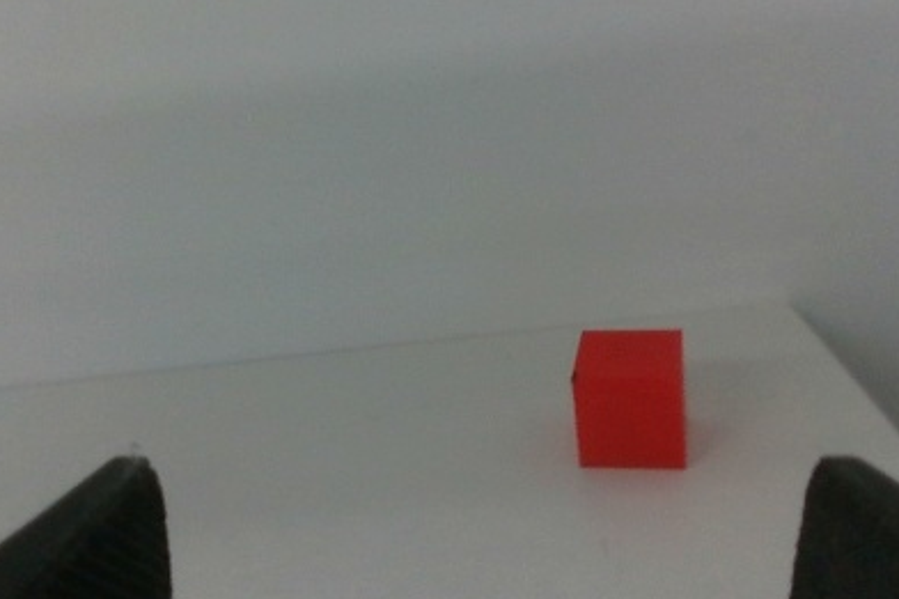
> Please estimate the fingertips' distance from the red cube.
0.376 m
